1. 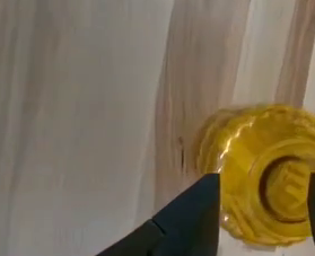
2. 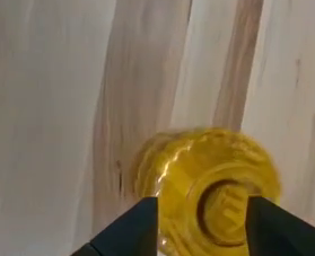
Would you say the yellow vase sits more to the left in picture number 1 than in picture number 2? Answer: No.
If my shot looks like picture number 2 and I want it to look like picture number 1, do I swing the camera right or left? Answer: Left.
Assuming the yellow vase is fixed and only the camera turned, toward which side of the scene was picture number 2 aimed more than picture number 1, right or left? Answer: Right.
